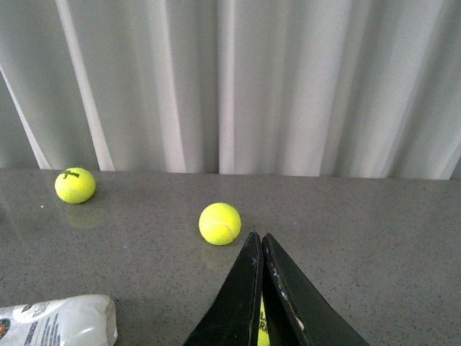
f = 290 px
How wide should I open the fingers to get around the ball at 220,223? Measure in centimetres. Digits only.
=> 6.5
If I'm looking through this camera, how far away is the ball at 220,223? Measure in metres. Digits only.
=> 0.438
